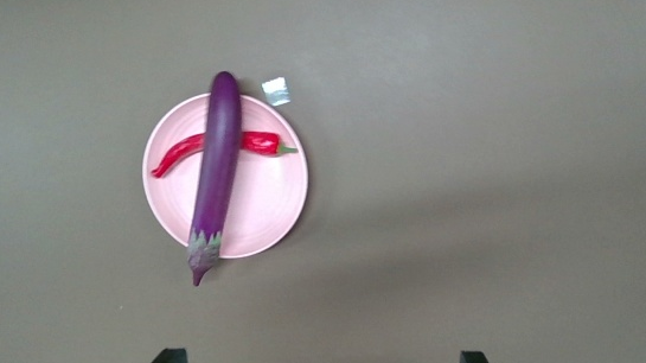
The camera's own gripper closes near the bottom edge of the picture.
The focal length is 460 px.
Compared with the jaws, the small pale scrap at pixel (277,89) is off to the left.
